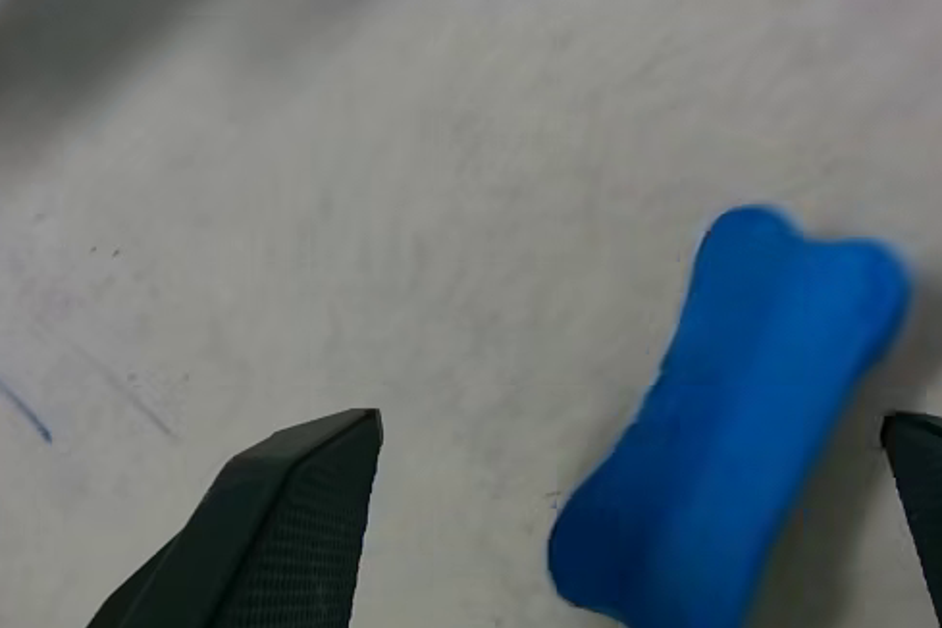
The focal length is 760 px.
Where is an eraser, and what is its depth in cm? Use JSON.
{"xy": [729, 436], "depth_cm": 11.3}
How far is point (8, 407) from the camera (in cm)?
19.2
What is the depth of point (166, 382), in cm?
18.0
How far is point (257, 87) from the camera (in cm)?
19.3
